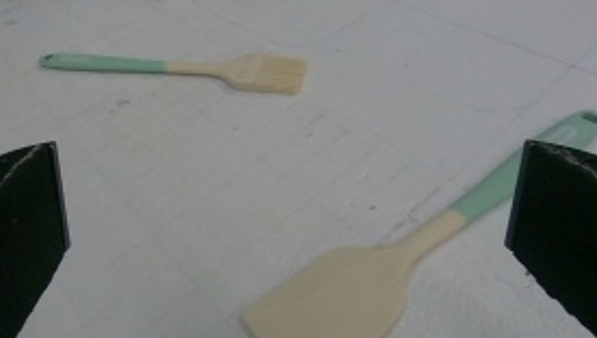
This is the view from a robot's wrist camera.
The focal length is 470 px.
Which is closer: point (x=533, y=35), point (x=381, y=204)? Point (x=381, y=204)
Straight-line distance, point (x=342, y=9) to point (x=381, y=204), in cm? Approx. 18.7cm
So how far is point (x=427, y=165) from point (x=370, y=85), in cm? Approx. 7.0cm
Of point (x=165, y=263) and point (x=342, y=9), which one is farther from the camera? Point (x=342, y=9)
Which one's further back, point (x=427, y=165) or point (x=370, y=85)? Point (x=370, y=85)
Estimate the camera's range to point (x=245, y=170). Use cm. Approx. 25.3cm
